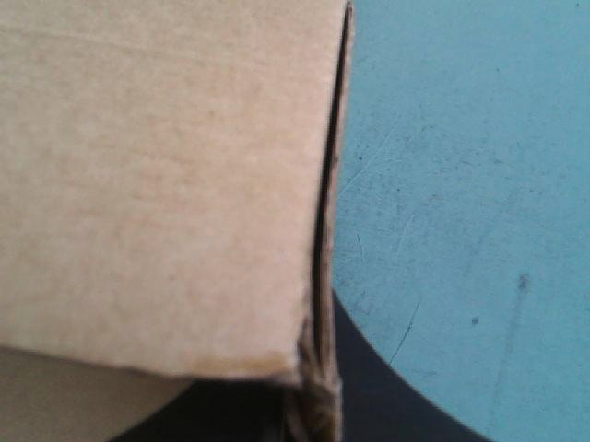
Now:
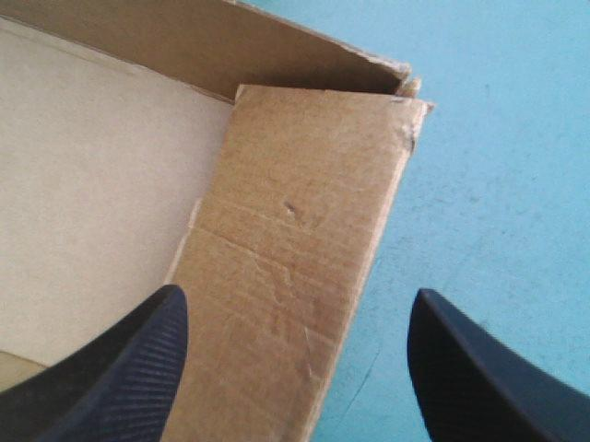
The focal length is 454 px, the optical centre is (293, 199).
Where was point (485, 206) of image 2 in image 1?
[510, 168]
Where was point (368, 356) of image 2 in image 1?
[408, 309]
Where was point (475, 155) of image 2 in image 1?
[494, 124]
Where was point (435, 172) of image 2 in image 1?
[459, 138]
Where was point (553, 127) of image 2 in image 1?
[564, 101]
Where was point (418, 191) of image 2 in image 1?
[445, 155]
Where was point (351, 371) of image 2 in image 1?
[392, 323]
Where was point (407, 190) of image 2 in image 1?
[433, 153]
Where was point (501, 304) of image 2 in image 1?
[540, 258]
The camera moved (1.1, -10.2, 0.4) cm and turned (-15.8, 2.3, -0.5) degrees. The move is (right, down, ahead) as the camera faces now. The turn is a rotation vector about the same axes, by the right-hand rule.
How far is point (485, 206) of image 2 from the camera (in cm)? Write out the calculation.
Same point in image 1: (510, 168)
Lens distortion: small
With the camera's turn undone = (510, 168) rotated by (15.8, -2.3, 0.5) degrees = (501, 40)
Disparity in y = 40 - 206 = -166 px
Pixels from centre = 40 - 199 = -159 px
Depth = (focal length * move down - pixels from centre * move ahead) / disparity = (454 * (-10.2) - (-159) * 0.4) / (-166) = (-4630.8 - (-63.6)) / (-166) = -4567.2 / (-166) = 27.5 cm
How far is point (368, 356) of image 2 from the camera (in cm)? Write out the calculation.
Same point in image 1: (408, 309)
Lens distortion: small
With the camera's turn undone = (408, 309) rotated by (15.8, -2.3, 0.5) degrees = (385, 182)
Disparity in y = 182 - 356 = -174 px
Pixels from centre = 182 - 199 = -17 px
Depth = (focal length * move down - pixels from centre * move ahead) / disparity = (454 * (-10.2) - (-17) * 0.4) / (-174) = (-4630.8 - (-6.8)) / (-174) = -4624 / (-174) = 26.6 cm
